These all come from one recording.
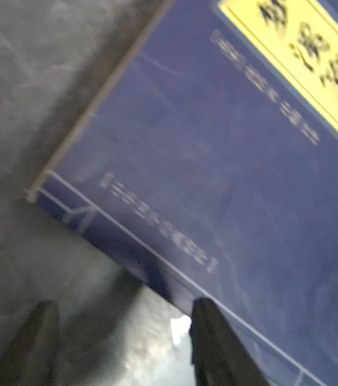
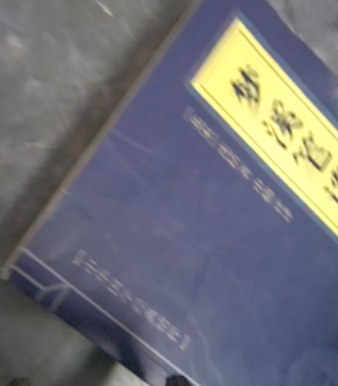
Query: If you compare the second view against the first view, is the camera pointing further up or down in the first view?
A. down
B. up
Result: A
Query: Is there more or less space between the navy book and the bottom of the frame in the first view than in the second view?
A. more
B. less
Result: A
